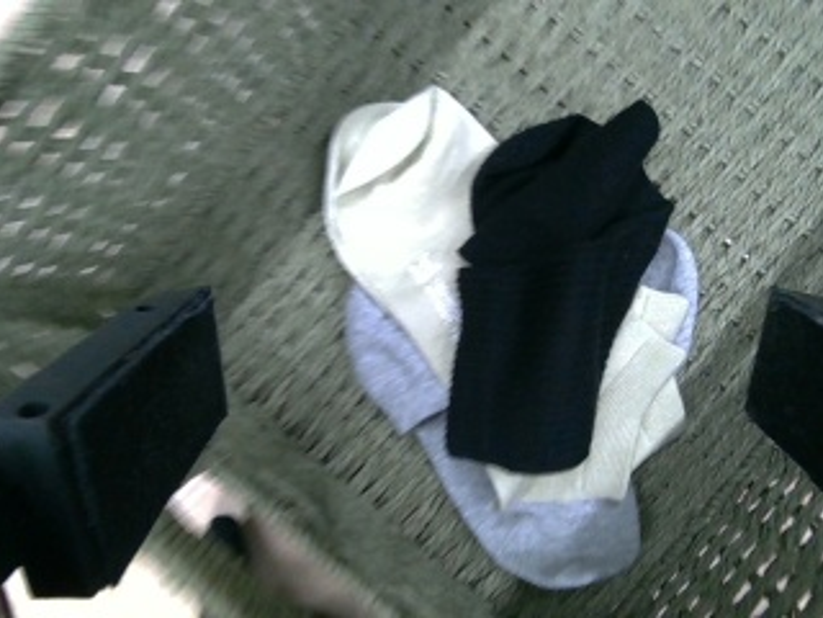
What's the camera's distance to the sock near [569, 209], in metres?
0.190 metres.
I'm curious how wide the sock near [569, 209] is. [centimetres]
6.0 centimetres.
